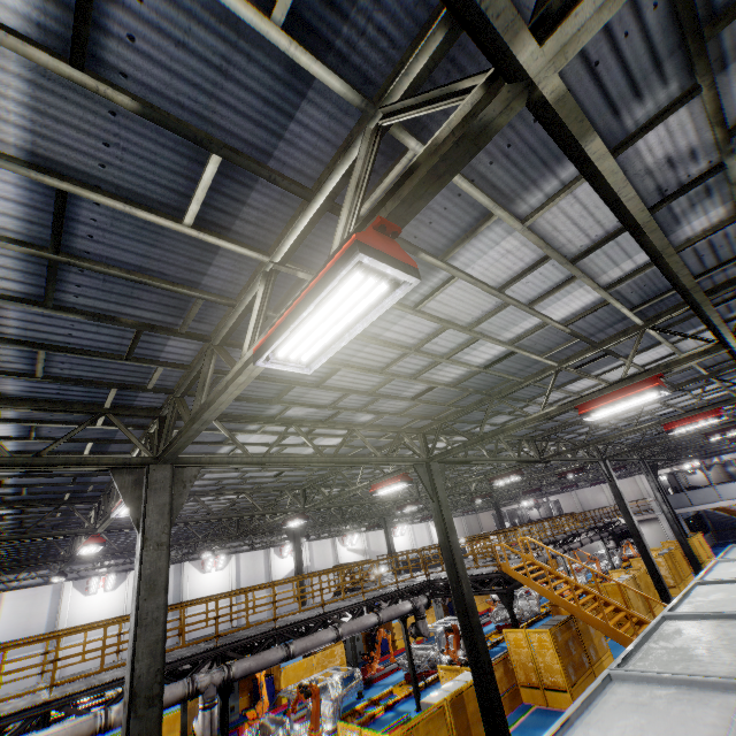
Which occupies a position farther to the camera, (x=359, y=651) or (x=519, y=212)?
(x=359, y=651)

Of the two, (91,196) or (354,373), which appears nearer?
(91,196)

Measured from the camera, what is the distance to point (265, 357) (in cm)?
328

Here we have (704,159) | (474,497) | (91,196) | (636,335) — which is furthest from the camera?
(474,497)

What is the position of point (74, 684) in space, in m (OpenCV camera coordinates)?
(-8.07, 8.70, 10.11)

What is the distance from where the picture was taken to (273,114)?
2957mm

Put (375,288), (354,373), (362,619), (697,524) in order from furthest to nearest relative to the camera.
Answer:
(697,524)
(362,619)
(354,373)
(375,288)

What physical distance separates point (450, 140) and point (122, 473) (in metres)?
7.08

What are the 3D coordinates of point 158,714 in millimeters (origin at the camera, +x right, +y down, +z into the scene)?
(-2967, 4902, 5203)

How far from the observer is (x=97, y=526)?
450 inches

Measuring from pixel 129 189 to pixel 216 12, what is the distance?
1.63m

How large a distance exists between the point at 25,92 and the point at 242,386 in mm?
3019

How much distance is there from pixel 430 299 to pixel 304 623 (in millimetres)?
13344

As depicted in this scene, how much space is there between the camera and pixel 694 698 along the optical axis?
9.31 feet

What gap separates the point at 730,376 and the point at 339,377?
15.4 metres

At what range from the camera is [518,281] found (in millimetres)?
5531

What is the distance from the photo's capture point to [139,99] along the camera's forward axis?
2678mm

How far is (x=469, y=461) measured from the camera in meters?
13.0

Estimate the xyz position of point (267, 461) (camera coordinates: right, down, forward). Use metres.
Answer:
(-2.23, 2.08, 8.17)

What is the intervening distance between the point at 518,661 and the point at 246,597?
10.4 meters

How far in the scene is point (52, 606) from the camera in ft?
85.0

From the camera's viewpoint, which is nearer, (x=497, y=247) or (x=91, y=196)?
(x=91, y=196)

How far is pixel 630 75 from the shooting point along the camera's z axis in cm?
321
